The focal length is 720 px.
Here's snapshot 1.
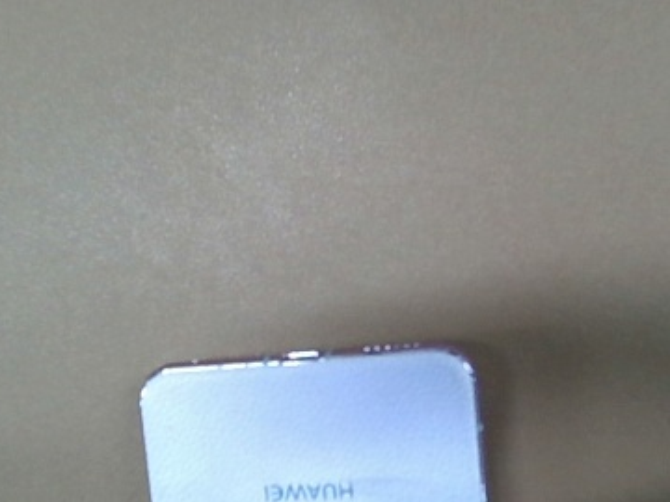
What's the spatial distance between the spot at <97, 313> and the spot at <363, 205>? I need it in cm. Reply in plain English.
A straight line from the spot at <97, 313> to the spot at <363, 205> would be 7.0 centimeters long.

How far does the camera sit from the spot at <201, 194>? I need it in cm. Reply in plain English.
The distance between the lens and the spot at <201, 194> is 17.4 centimeters.

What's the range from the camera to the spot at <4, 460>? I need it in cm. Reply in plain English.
The spot at <4, 460> has a depth from the camera of 18.0 centimeters.

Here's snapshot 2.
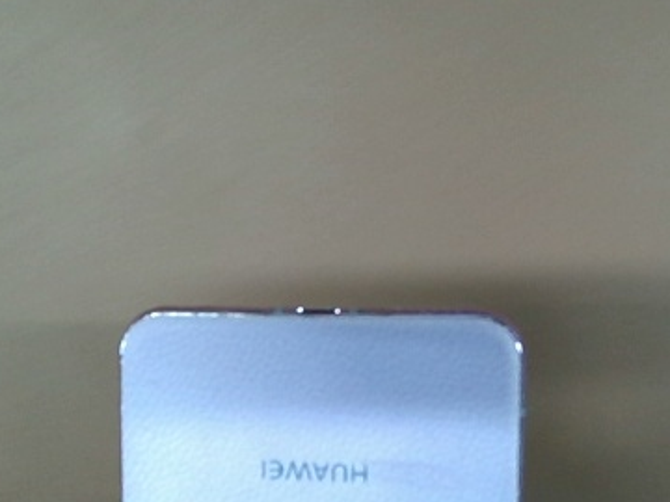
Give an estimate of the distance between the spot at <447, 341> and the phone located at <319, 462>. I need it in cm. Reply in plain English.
distance from the spot at <447, 341> to the phone located at <319, 462> is roughly 3.2 centimeters

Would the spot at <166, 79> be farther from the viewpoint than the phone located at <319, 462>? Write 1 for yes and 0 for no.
1

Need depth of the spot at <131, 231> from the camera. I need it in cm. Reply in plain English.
From the viewpoint of this photo, the spot at <131, 231> is 20.2 centimeters away.

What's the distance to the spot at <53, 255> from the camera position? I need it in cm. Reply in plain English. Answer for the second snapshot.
The range from the camera to the spot at <53, 255> is 20.2 centimeters.

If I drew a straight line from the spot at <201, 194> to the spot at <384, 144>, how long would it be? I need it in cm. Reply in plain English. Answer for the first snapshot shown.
Between the spot at <201, 194> and the spot at <384, 144>, the distance is 4.5 centimeters.

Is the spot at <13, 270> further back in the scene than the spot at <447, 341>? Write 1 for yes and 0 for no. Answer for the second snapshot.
1

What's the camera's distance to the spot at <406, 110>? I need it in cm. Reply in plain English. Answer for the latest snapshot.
The depth of the spot at <406, 110> is 20.1 centimeters.

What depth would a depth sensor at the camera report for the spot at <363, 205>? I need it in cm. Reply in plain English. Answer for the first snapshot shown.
By my estimate, the spot at <363, 205> is 16.9 centimeters from the camera.

